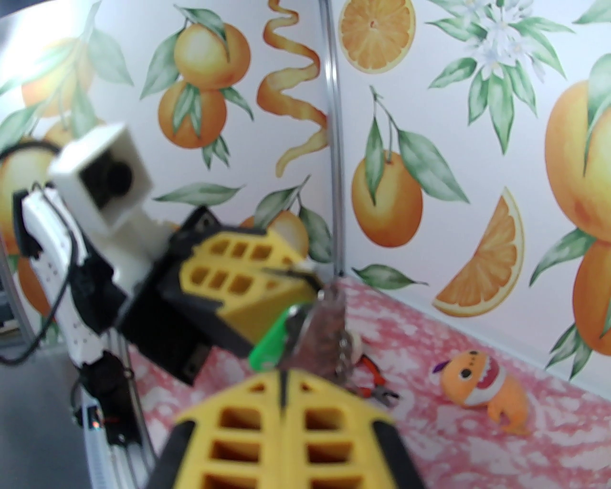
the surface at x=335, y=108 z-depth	92.5 centimetres
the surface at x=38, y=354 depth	60.1 centimetres
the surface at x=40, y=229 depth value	30.9 centimetres
